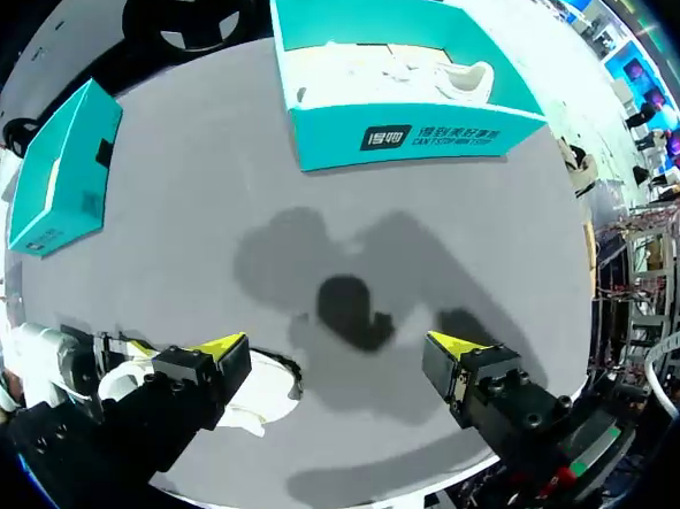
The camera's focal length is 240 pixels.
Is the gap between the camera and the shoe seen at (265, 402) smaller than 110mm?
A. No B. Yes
A.
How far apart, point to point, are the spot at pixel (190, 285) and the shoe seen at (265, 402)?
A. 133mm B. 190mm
B.
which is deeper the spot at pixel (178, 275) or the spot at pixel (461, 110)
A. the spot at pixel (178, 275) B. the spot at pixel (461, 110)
A.
